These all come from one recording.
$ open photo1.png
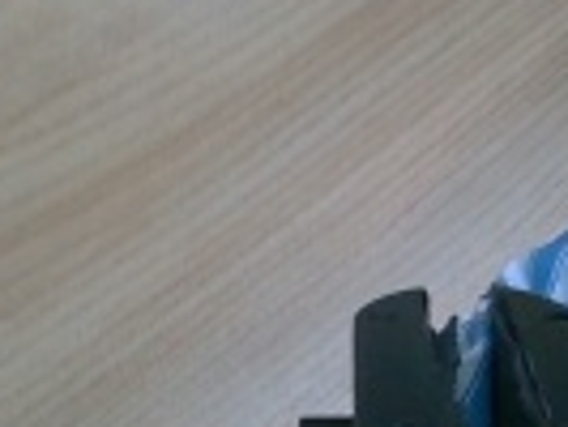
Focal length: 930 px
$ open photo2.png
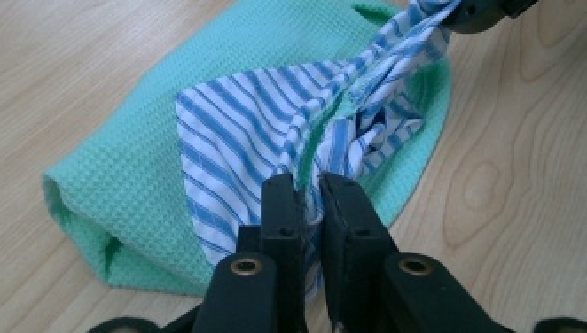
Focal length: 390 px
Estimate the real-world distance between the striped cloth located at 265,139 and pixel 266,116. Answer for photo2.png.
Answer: 0.014 m.
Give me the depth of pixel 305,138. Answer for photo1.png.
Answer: 0.174 m.
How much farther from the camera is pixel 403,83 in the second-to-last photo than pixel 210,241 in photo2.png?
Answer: 0.057 m.
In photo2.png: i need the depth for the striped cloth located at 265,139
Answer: 0.148 m.
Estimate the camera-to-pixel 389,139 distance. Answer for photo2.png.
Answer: 0.166 m.
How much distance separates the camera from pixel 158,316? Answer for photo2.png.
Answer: 0.134 m.
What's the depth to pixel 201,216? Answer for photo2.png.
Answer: 0.123 m.
